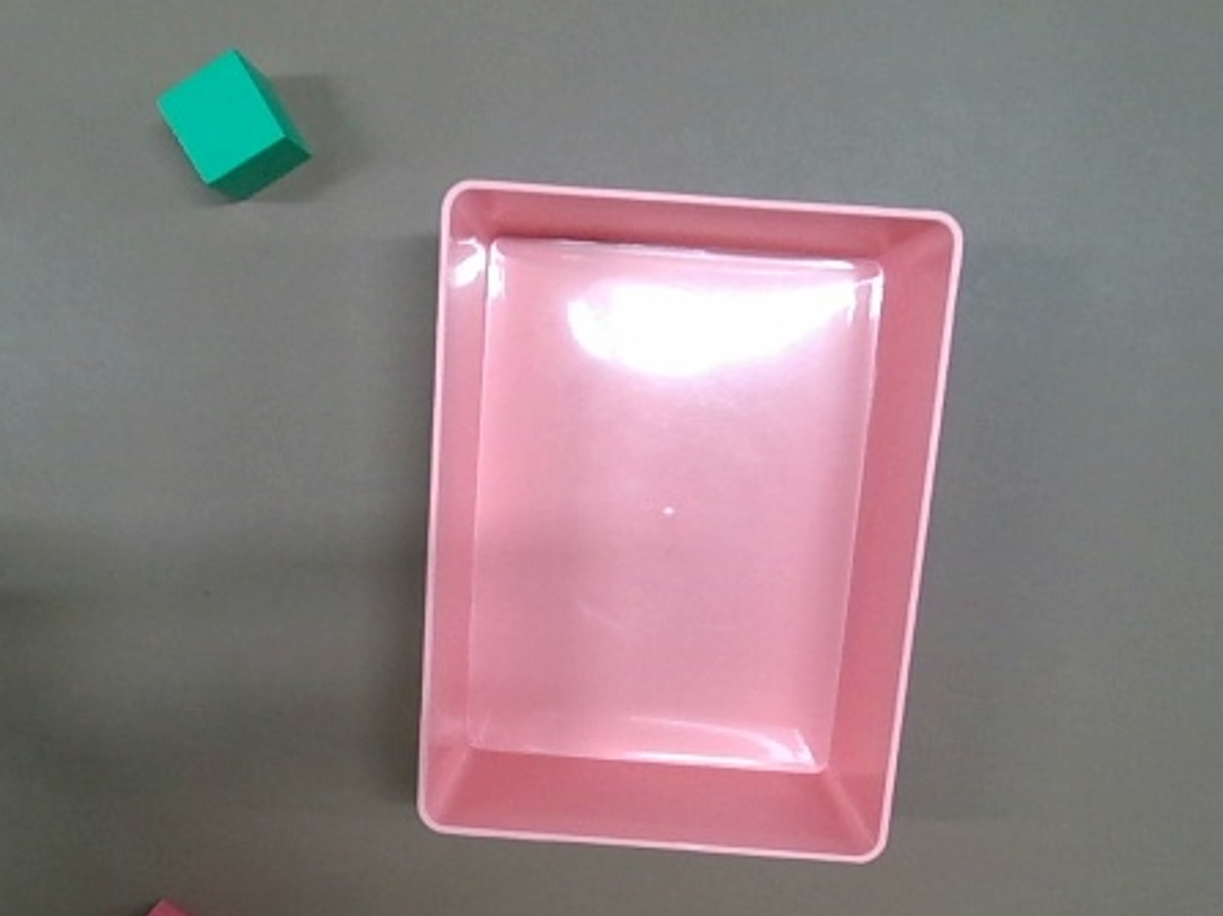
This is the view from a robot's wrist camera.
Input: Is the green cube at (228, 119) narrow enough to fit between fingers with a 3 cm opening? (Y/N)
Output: N
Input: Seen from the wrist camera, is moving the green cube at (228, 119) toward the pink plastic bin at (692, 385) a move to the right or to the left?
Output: right
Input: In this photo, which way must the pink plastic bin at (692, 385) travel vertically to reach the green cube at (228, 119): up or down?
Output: up
